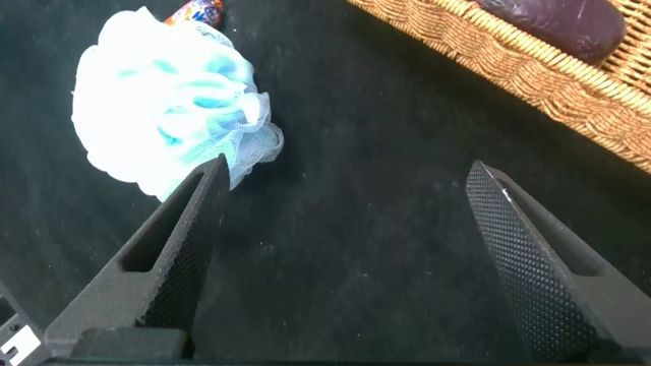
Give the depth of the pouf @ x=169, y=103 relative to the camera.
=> 0.206 m.
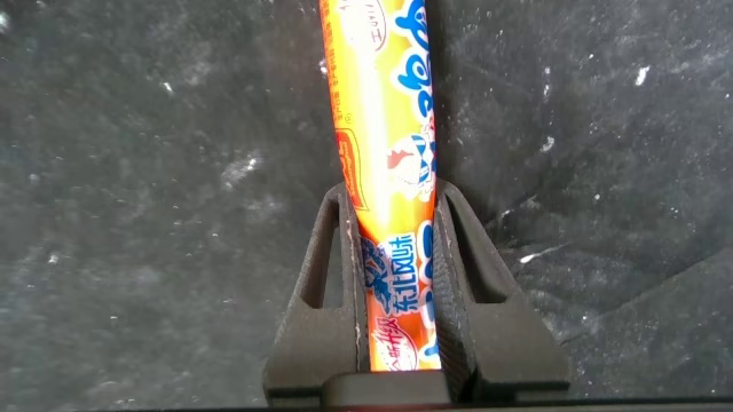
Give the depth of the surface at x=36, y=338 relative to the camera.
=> 0.135 m.
